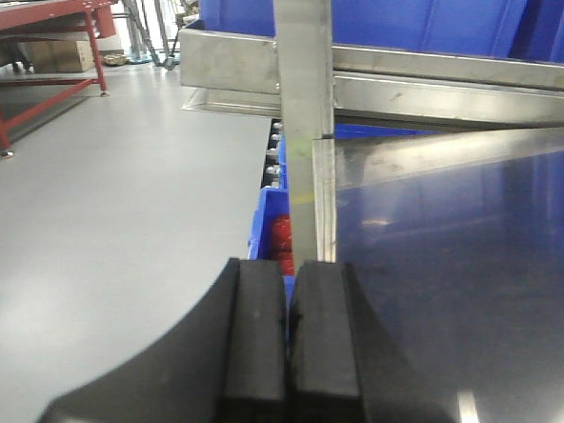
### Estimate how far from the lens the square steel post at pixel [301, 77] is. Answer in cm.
54.4 cm

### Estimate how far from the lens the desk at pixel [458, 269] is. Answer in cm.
33.7 cm

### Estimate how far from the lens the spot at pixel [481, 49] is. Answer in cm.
67.0 cm

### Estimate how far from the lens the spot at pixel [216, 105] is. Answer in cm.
60.3 cm

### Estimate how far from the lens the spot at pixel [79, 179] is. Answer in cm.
215.5 cm

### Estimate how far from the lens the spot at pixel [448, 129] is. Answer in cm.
59.1 cm

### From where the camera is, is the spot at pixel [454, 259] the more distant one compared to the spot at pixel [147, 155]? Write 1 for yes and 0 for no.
0

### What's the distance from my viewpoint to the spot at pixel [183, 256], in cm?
152.1 cm

